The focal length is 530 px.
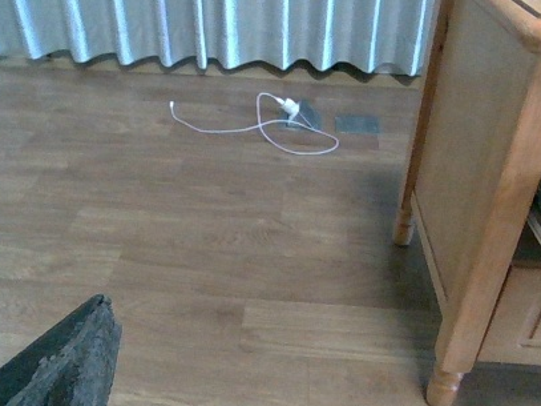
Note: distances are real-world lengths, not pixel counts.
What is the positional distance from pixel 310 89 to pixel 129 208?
0.821m

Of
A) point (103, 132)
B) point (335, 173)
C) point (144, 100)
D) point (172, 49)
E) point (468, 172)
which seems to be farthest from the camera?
point (172, 49)

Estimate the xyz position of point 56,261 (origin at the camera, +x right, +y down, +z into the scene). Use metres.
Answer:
(-0.381, 0.104, 0.947)

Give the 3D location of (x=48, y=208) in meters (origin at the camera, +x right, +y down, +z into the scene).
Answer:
(-0.453, 0.011, 1.087)

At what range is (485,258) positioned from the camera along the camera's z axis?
53.3cm

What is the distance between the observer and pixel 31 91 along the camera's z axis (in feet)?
5.279

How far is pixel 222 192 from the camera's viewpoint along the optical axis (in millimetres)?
1155

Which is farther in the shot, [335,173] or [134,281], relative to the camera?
[335,173]

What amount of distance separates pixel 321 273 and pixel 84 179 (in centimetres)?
59.1

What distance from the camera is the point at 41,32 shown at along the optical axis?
175.1 cm

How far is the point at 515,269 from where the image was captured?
539 millimetres

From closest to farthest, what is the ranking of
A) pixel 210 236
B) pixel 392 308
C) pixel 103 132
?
pixel 392 308, pixel 210 236, pixel 103 132

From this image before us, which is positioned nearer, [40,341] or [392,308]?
[40,341]

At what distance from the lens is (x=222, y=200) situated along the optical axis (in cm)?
112.9

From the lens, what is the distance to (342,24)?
1.737 m

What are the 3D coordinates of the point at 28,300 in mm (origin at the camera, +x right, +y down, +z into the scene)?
(-393, 158, 862)

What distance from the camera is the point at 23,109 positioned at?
4.906ft

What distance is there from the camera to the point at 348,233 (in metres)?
1.037

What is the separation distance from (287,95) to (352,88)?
0.758ft

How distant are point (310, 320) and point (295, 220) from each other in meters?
0.280

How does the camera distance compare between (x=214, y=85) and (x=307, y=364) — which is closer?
(x=307, y=364)

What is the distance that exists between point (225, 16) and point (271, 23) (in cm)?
15.2

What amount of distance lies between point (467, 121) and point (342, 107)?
99.5cm
